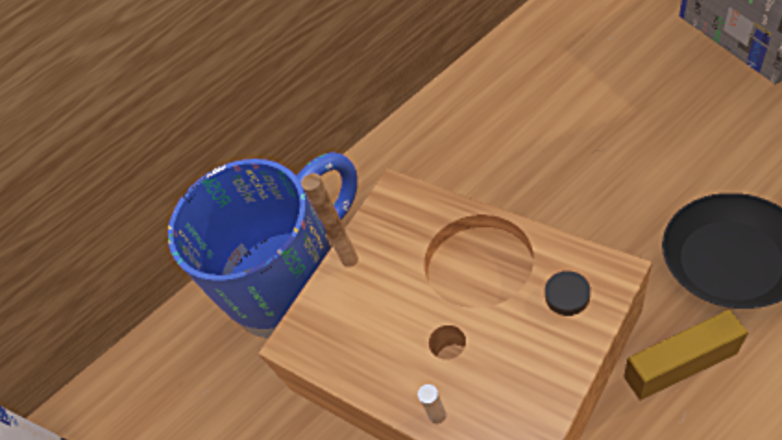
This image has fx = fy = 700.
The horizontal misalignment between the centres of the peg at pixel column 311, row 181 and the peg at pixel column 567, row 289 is 112 mm.
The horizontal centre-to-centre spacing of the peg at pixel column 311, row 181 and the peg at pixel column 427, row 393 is 98 mm.
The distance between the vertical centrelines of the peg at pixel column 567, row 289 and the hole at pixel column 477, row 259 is 48 mm.
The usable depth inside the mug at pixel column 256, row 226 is 69 mm.
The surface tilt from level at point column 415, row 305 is 0 deg.
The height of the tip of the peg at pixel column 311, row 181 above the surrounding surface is 68 mm.
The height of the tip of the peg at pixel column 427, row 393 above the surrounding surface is 27 mm.
